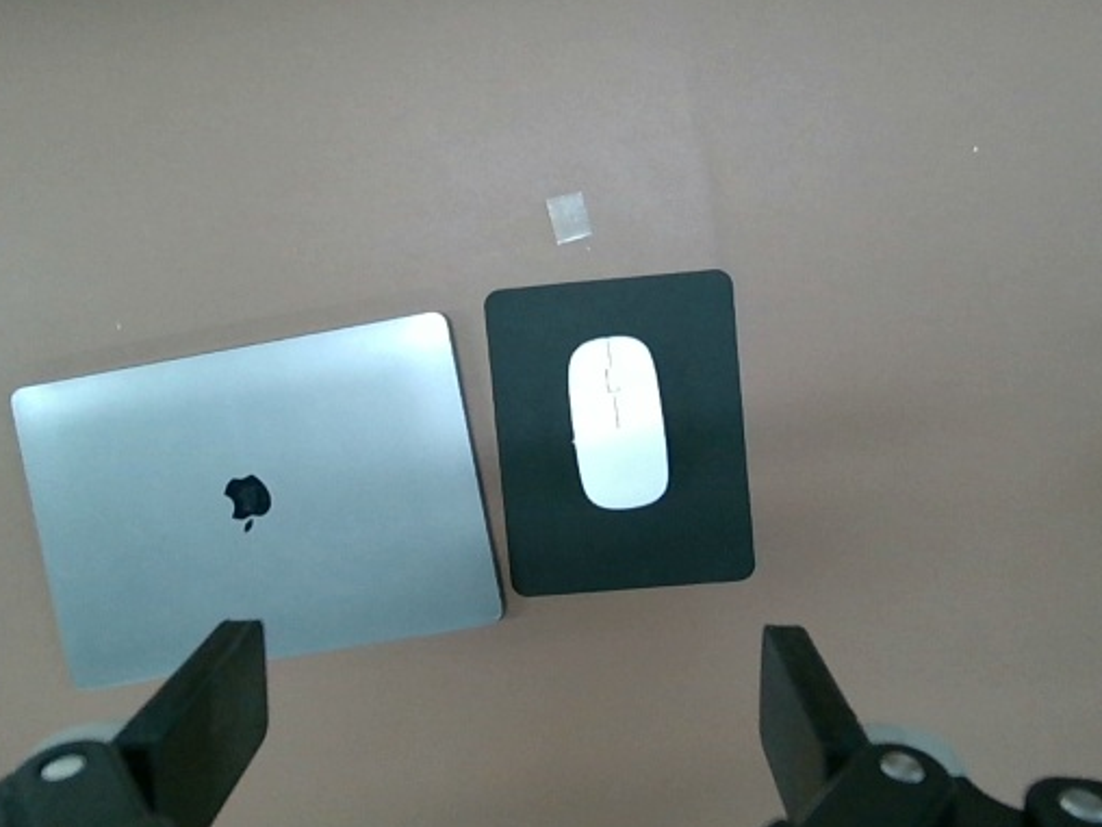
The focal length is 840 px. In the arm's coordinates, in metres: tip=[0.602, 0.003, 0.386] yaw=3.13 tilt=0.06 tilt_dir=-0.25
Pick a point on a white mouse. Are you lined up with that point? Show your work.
White mouse: pixel (612, 380)
Where the gripper would land: (587, 378)
Offset right in the image ~ 0.016 m
Offset up in the image ~ -0.002 m
Image right, in the arm's axes = (cos(yaw), sin(yaw)) = (cos(3.13), sin(3.13)) = (-1.000, 0.012)
Image up, in the arm's axes = (-sin(yaw), cos(yaw)) = (-0.012, -1.000)
Move = offset right * image right + offset up * image up = 0.016 * (-1.000, 0.012) + (-0.002) * (-0.012, -1.000) = (-0.016, 0.002) m
Target = tip + move = (0.602, 0.003) + (-0.016, 0.002) = (0.586, 0.005) m
Length of the move = sqrt((-0.016)**2 + 0.002**2) = 0.016 m
Lined up (within 0.02 m)? 0.016 < 0.02, so yes
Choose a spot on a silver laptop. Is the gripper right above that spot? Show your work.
Silver laptop: pixel (289, 480)
Where the gripper would land: (587, 378)
Offset right in the image ~ -0.199 m
Offset up in the image ~ -0.066 m
Image right, in the arm's axes = (cos(yaw), sin(yaw)) = (cos(3.13), sin(3.13)) = (-1.000, 0.012)
Image up, in the arm's axes = (-sin(yaw), cos(yaw)) = (-0.012, -1.000)
Move = offset right * image right + offset up * image up = -0.199 * (-1.000, 0.012) + (-0.066) * (-0.012, -1.000) = (0.200, 0.064) m
Target = tip + move = (0.602, 0.003) + (0.200, 0.064) = (0.802, 0.067) m
Length of the move = sqrt(0.200**2 + 0.064**2) = 0.210 m
Lined up (within 0.02 m)? 0.210 >= 0.02, so no
